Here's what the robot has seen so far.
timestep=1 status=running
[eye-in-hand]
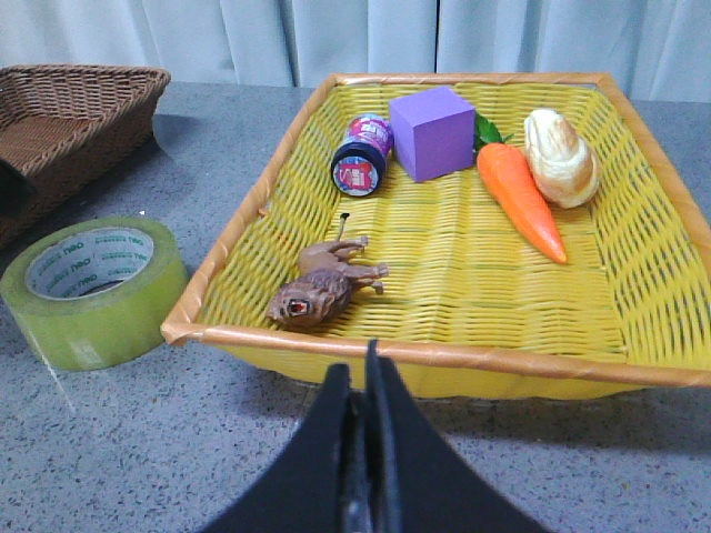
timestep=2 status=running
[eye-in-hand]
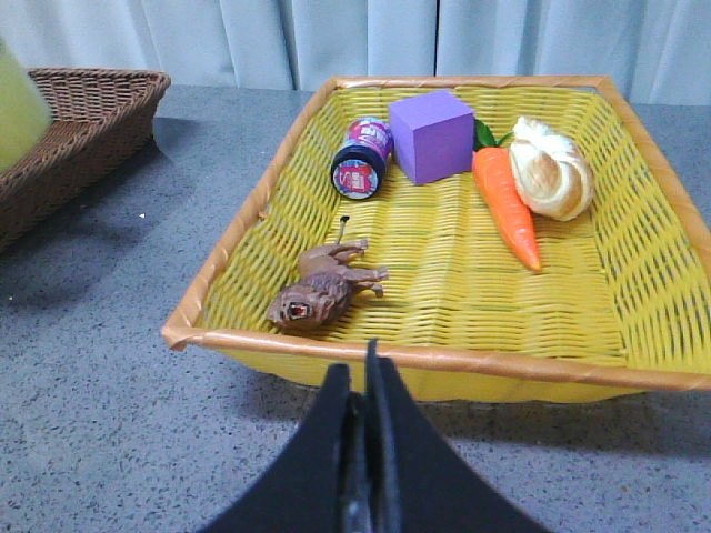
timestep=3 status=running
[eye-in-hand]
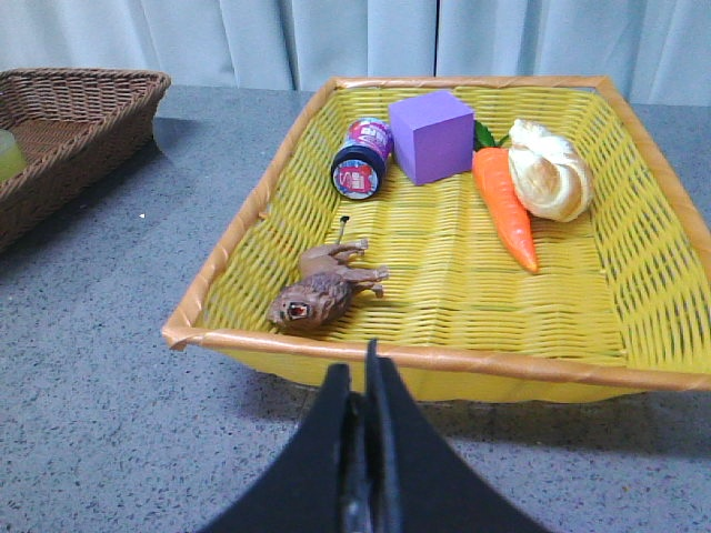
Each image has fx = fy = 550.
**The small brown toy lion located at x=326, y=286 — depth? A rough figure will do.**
Around 34 centimeters

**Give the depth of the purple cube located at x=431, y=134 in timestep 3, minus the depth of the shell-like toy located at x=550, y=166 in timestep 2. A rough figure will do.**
7 centimeters

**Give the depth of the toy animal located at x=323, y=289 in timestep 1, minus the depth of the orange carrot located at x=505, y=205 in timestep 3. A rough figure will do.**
-10 centimeters

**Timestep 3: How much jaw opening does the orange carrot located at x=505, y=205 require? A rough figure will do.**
Around 3 centimeters

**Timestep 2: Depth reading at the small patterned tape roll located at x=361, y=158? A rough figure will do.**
Around 47 centimeters

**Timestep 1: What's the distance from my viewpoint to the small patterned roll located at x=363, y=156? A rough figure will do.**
Around 47 centimeters

